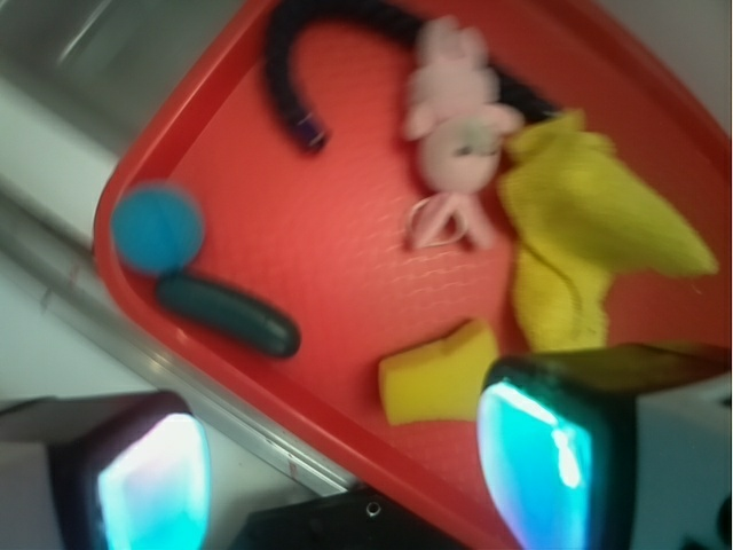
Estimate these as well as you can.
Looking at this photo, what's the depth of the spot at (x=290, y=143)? 19.5 centimeters
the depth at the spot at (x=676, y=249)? 14.8 centimeters
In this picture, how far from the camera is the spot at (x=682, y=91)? 21.1 centimeters
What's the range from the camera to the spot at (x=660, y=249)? 15.2 centimeters
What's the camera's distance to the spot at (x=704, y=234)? 21.4 centimeters
